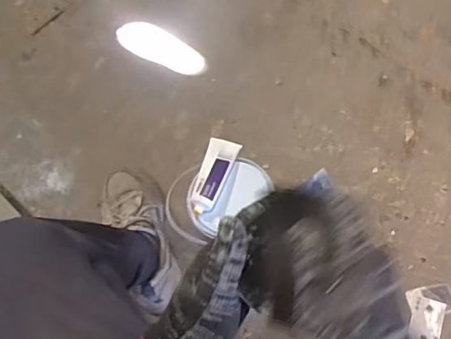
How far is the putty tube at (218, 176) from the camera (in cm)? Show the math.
Endpoints: (226, 140), (198, 215)
True size ≈ 12.4 cm
Size in pixels = √((226 − 198)² + (215 − 140)²) = 80 px
Focal length ≈ 510 px
Distance = focal length × true size ÷ size in pixels = 510 × 12.4 ÷ 80 = 79.0 cm
